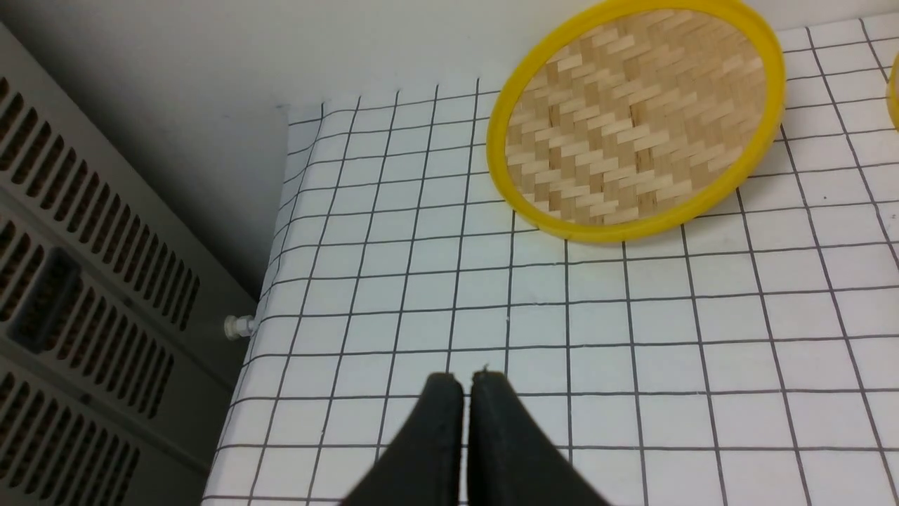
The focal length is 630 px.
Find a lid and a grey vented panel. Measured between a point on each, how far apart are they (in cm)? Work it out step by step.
Lid: pixel (635, 119), depth ≈ 58.9 cm
Grey vented panel: pixel (83, 281), depth ≈ 60.8 cm
Difference across the image ≈ 54.2 cm
Depth difference = 60.8 − 58.9 = 1.9 cm
Straight-line distance = √(difference across the image² + depth difference²) = √(54.2² + 1.9²) = 54.2 cm
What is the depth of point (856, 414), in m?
0.415
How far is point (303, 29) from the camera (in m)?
0.684
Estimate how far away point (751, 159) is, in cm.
48.8
